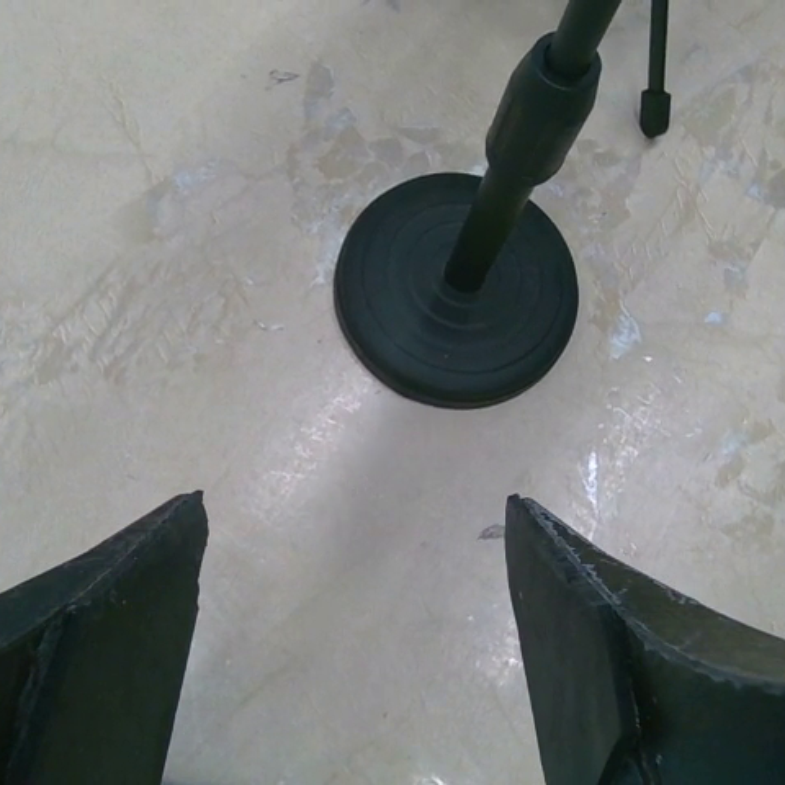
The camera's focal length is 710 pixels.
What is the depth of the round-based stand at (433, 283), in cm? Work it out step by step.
True span ≈ 10.8 cm
Endpoints: (346, 242), (565, 345)
Span in the image = sqrt((565 - 346)^2 + (345 - 242)^2) = 242 px
Depth = focal length * true span / span in the image = 710 * 10.8 / 242 = 31.7 cm
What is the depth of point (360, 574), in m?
0.288
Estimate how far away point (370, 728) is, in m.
0.274
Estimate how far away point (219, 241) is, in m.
0.317
